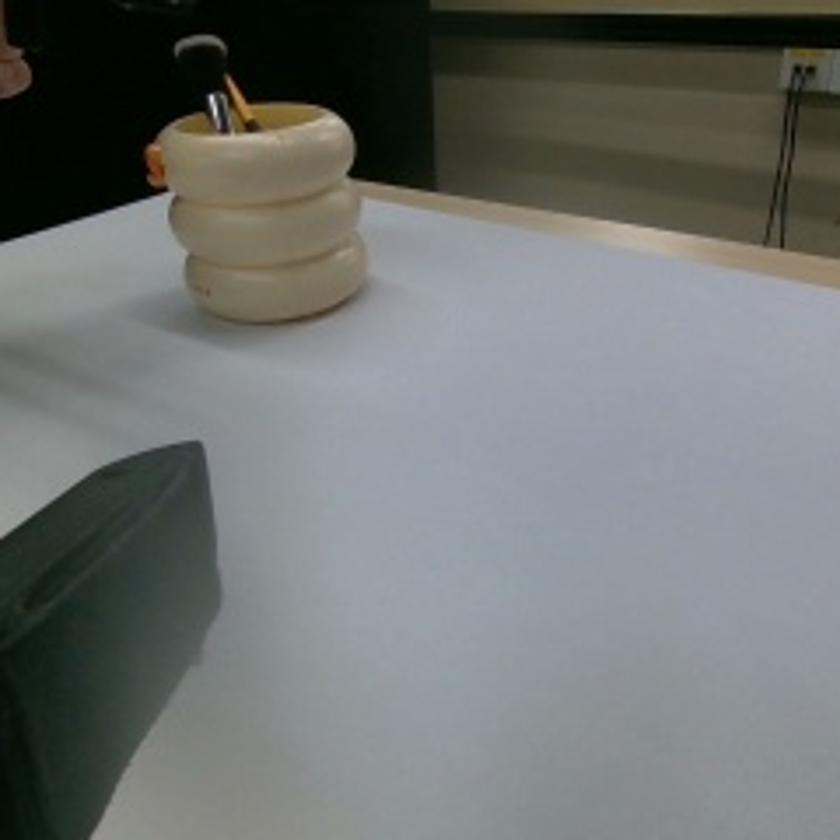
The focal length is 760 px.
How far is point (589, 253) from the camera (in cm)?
48.2
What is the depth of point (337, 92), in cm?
127.9
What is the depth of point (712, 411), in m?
0.32
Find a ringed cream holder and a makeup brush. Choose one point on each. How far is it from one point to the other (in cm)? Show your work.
Ringed cream holder: at (267, 201), depth ≈ 37.4 cm
Makeup brush: at (197, 50), depth ≈ 39.2 cm
Offset across the image ≈ 9.4 cm
Depth offset = 39.2 − 37.4 = 1.8 cm
Straight-line distance = √(offset across the image² + depth offset²) = √(9.4² + 1.8²) = 9.6 cm
